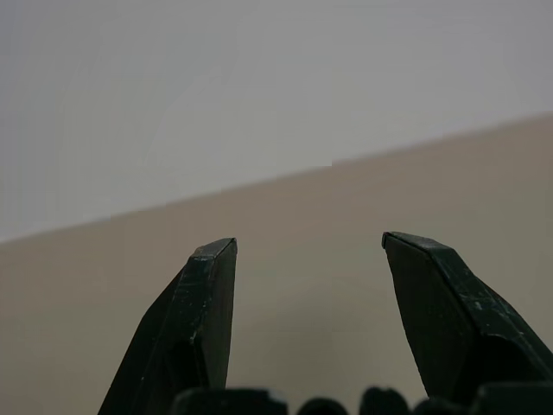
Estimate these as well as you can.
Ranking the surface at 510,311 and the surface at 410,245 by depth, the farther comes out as the surface at 410,245.
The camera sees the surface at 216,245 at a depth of nine centimetres.
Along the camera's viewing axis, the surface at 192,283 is seven centimetres out.
